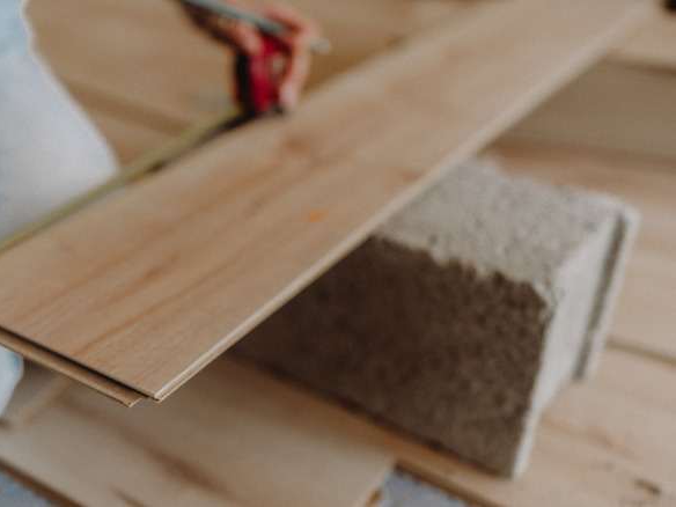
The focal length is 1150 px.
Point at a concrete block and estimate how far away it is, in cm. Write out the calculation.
Pixel: (461, 311)
Edges: (294, 377), (634, 232)
Size in pixels = sqrt((634 - 294)**2 + (377 - 232)**2) = 370 px
Physical size ~ 33.0 cm
Distance from the camera = focal length * physical size / size in pixels = 1150 * 33.0 / 370 = 102.6 cm
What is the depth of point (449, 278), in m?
0.990
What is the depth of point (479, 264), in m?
0.971
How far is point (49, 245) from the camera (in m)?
0.915
